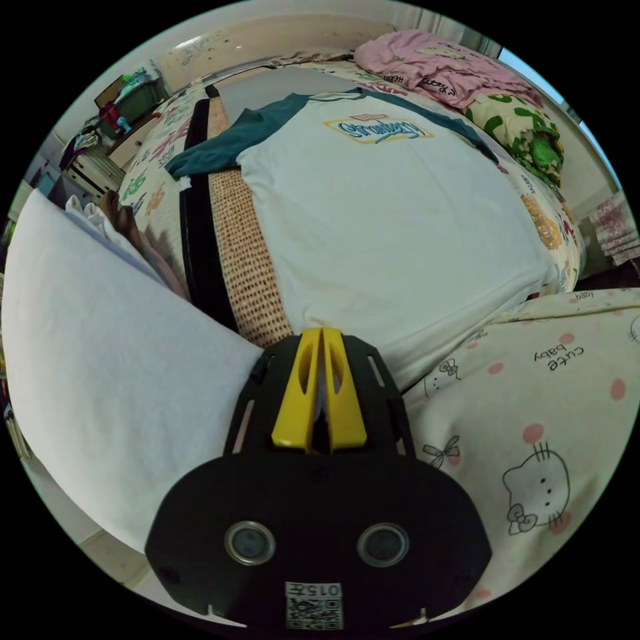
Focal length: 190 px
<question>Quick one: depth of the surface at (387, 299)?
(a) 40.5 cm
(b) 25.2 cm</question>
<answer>b</answer>
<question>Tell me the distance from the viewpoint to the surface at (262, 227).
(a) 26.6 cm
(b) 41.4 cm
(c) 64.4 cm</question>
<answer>a</answer>
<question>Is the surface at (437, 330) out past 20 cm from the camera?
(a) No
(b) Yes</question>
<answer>b</answer>
